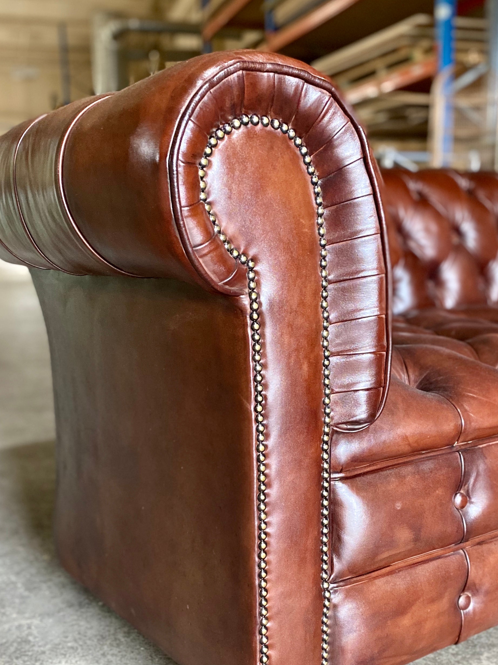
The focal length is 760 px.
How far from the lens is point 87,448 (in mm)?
1230

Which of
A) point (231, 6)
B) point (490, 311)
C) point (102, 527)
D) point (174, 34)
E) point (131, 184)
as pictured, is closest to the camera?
point (131, 184)

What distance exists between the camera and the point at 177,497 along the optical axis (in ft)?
3.17

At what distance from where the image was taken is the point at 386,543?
0.94 m

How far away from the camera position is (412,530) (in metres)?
0.96

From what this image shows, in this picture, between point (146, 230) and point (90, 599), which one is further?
point (90, 599)

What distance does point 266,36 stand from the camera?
25.7 ft

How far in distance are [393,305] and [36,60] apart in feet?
51.4

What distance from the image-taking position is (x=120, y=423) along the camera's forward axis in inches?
43.3

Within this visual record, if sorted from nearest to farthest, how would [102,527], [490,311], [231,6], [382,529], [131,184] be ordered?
[131,184], [382,529], [102,527], [490,311], [231,6]

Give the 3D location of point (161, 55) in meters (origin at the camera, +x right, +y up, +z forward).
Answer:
(-1.10, 3.47, 9.97)

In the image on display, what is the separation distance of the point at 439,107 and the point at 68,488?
151 inches

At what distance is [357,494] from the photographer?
919 mm

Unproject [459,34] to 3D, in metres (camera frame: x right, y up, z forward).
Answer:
(1.34, 1.87, 4.91)

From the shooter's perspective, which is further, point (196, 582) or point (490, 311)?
point (490, 311)

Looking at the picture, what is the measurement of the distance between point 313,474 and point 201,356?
0.19 m

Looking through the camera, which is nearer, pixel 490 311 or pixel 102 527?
pixel 102 527

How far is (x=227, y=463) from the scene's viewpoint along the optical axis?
86cm

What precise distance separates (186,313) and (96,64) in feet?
39.4

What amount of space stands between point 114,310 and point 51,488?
1.10 metres

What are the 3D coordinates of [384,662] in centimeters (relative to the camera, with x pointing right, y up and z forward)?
(18, -44, 96)

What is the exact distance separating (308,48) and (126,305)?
753 centimetres

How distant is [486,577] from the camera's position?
41.1 inches
